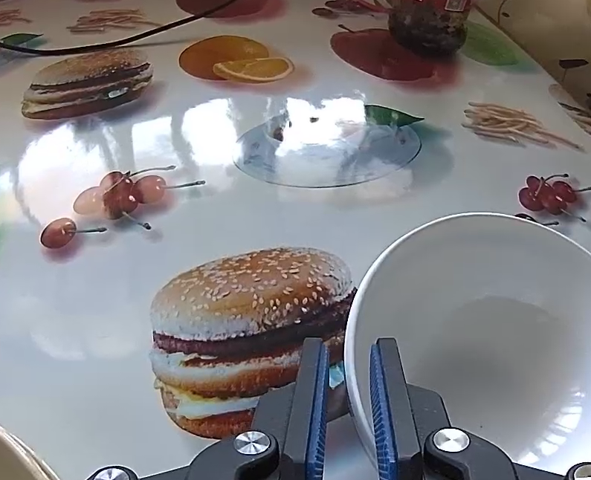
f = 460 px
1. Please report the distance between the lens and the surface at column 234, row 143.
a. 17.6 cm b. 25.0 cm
b
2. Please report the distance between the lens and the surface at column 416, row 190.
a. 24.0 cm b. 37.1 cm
a
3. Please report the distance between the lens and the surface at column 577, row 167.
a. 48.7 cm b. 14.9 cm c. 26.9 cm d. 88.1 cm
c
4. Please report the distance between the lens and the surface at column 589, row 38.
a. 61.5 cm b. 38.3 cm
b
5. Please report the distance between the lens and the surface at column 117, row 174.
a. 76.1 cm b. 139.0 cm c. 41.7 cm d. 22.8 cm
d
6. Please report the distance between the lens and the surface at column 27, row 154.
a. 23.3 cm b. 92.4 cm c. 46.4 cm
a
